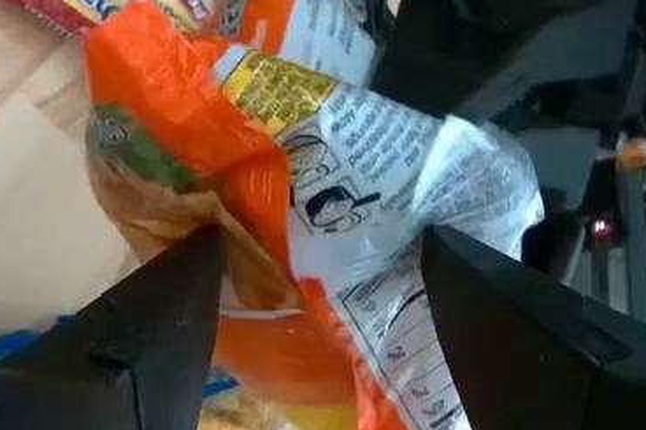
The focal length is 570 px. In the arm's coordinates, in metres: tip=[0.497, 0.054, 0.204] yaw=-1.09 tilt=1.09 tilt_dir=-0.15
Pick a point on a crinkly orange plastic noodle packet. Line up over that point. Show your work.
Crinkly orange plastic noodle packet: at (304, 216)
Going straight down, the gripper lands at: (340, 260)
Error right in the picture ≈ -0.015 m
Error up in the picture ≈ 0.004 m
Picture right, in the arm's axes = (cos(yaw), sin(yaw)) = (cos(-1.09), sin(-1.09)) = (0.462, -0.887)
Picture up, in the arm's axes = (-sin(yaw), cos(yaw)) = (0.887, 0.462)
Move = error right * picture right + error up * picture up = -0.015 * (0.462, -0.887) + 0.004 * (0.887, 0.462) = (-0.003, 0.015) m
New position = tip + move = (0.497, 0.054) + (-0.003, 0.015) = (0.494, 0.069) m
Length of the move = sqrt((-0.003)^2 + 0.015^2) = 0.015 m
Lined up before the move (within 0.02 m)? 0.015 < 0.02, so yes
